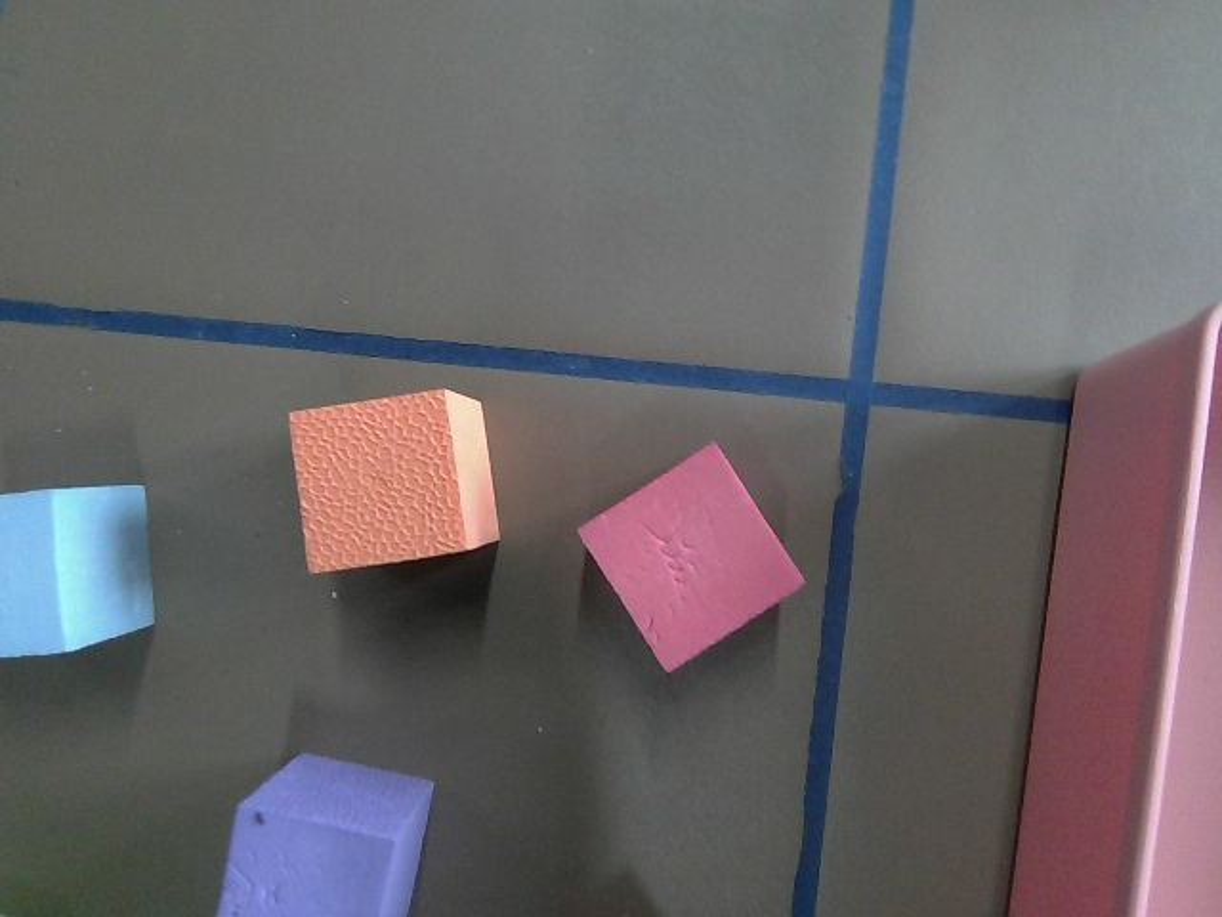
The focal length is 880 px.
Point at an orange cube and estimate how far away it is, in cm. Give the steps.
Pixel: (392, 469)
Edges: (297, 493), (490, 465)
Apparent size = √((490 - 297)² + (493 - 465)²) = 195 px
Actual size ≈ 7.7 cm
Distance = focal length · actual size / apparent size = 880 · 7.7 / 195 = 34.7 cm
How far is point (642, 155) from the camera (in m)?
0.371
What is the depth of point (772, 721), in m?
0.377
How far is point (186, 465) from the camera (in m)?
0.383
